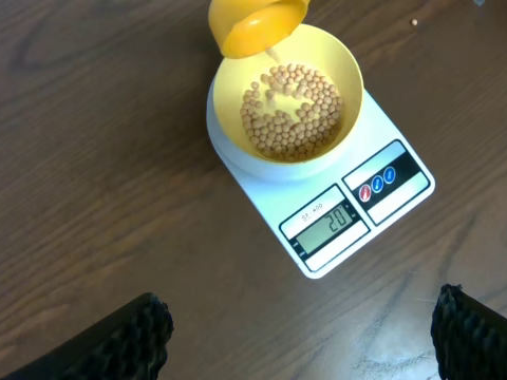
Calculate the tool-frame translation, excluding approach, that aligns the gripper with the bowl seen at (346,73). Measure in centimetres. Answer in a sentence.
The sideways and vertical offset from the gripper's axis to the bowl seen at (346,73) is 3.8 centimetres to the right and 3.4 centimetres up.
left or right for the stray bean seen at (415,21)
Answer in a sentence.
The stray bean seen at (415,21) is positioned to the gripper's right.
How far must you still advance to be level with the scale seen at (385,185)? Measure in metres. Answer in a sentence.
To be level with the scale seen at (385,185), the gripper must still advance 0.220 metres.
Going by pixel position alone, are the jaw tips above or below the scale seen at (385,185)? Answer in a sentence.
The jaw tips appear below the scale seen at (385,185) in the picture.
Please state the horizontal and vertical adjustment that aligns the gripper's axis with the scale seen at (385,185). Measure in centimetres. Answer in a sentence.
The alignment correction needed for the scale seen at (385,185) in the gripper's own frame is 7.9 centimetres to the right and 6.5 centimetres down.
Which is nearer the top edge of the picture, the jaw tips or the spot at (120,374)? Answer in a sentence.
The jaw tips are nearer the top of the picture than the spot at (120,374).
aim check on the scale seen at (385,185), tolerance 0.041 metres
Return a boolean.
false
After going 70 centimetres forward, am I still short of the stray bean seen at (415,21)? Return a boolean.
false
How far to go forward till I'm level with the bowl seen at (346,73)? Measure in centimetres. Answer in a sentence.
The remaining forward travel before the fingers are even with the bowl seen at (346,73) is 22.8 centimetres.
